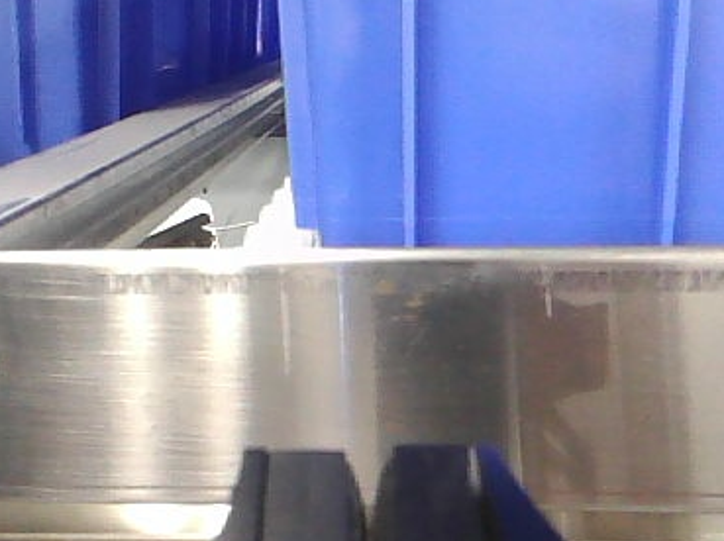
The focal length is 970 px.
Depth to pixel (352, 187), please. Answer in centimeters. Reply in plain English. Close to 25.9 cm.
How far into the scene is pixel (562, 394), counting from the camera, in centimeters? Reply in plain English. Roughly 23.8 cm from the viewpoint.
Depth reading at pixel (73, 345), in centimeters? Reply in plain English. About 23.2 cm.
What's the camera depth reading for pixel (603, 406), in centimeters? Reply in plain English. 23.7 cm or so.
